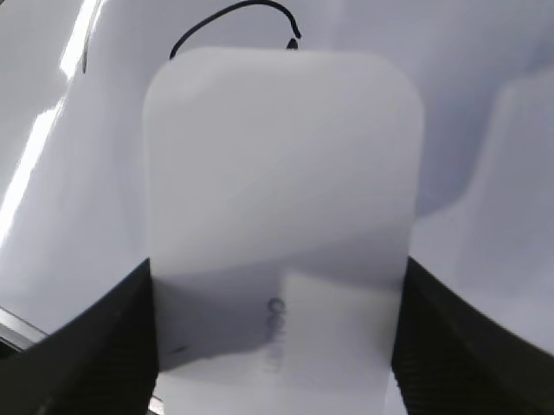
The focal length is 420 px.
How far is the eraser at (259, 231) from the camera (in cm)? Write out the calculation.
Real size: about 6.5 cm
Edges: (148, 231), (410, 231)
Apparent size = 410 - 148 = 262 px
Depth = focal length * real size / apparent size = 420 * 6.5 / 262 = 10.4 cm
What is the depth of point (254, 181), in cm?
10.3
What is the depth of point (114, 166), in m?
0.25
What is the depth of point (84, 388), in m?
0.07
